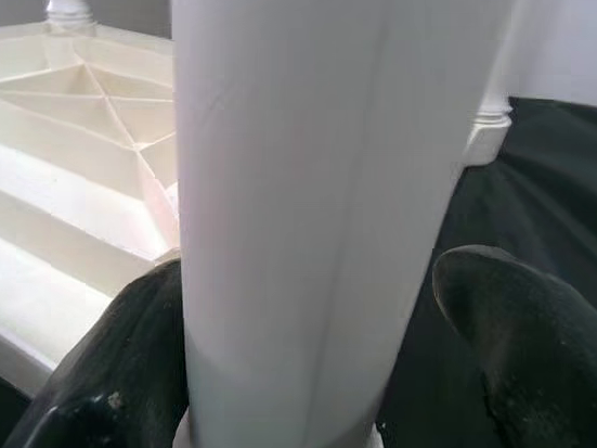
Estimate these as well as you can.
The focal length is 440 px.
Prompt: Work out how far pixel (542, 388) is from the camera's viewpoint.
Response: 2.5 inches

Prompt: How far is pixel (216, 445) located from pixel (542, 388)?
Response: 2.1 inches

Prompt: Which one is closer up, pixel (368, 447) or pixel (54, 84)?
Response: pixel (368, 447)

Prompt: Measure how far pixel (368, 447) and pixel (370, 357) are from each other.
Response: 1.1 inches

